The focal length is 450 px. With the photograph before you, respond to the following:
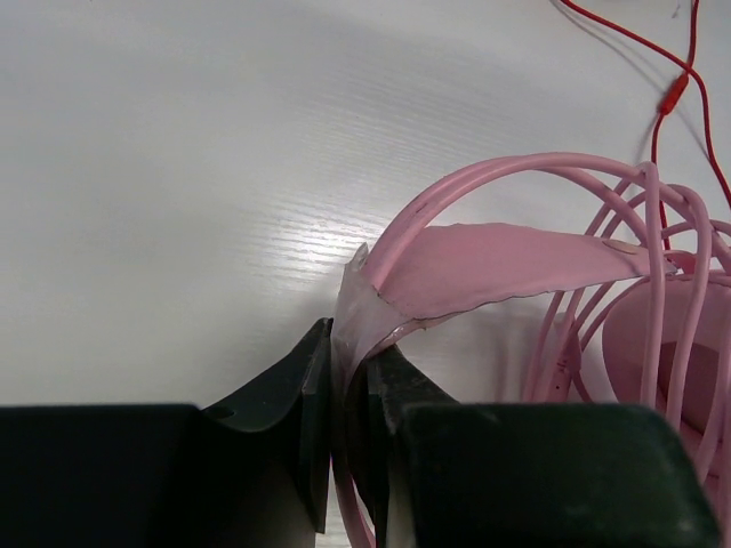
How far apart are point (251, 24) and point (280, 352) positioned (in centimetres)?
16.5

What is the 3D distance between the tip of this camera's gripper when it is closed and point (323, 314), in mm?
64

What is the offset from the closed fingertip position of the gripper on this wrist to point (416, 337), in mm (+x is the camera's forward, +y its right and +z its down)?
(75, 30, 12)

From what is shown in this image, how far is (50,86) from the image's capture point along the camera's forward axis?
0.19 m

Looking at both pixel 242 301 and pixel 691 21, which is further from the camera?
pixel 691 21

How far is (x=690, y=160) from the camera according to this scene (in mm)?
318

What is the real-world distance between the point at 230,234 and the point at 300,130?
2.54 inches

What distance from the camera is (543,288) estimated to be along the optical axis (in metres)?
0.12

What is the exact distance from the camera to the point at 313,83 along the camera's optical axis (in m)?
0.23

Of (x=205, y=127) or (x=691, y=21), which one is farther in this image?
(x=691, y=21)

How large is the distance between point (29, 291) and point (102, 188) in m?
0.05

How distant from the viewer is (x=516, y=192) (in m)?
0.26

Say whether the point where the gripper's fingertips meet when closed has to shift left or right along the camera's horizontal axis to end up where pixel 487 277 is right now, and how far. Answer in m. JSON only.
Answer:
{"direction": "right", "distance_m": 0.039}

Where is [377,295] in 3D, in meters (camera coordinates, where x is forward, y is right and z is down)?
(0.119, 0.002, 0.004)

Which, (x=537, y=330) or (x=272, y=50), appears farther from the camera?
(x=537, y=330)

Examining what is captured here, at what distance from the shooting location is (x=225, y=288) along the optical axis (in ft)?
0.65

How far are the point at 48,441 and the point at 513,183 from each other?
26.2 cm

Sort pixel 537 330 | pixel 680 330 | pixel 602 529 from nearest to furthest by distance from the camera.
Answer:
pixel 602 529, pixel 680 330, pixel 537 330

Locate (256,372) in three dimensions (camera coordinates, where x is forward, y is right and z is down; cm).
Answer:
(19.7, -5.0, 4.1)

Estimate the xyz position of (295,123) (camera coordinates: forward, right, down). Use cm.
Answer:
(22.3, -3.7, -7.8)

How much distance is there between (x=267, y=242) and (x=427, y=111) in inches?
4.69

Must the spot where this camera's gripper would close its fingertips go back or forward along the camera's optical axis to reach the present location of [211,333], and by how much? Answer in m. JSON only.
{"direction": "forward", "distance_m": 0.044}

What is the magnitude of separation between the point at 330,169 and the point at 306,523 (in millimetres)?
174

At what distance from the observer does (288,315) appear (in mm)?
205

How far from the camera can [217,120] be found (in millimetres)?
210

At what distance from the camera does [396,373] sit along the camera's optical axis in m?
0.10

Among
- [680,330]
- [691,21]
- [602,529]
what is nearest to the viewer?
[602,529]
